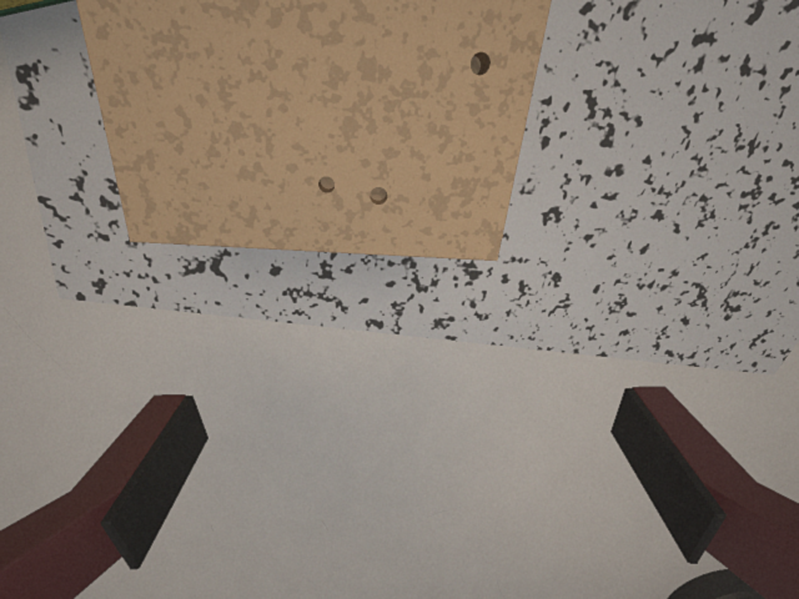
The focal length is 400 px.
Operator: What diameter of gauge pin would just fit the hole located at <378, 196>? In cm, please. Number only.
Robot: 0.5
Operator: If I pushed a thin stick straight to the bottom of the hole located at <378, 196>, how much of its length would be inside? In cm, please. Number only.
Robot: 0.5
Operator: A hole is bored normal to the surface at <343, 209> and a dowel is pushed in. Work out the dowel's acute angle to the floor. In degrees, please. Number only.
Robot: 90
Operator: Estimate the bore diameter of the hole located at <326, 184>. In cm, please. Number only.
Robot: 0.4
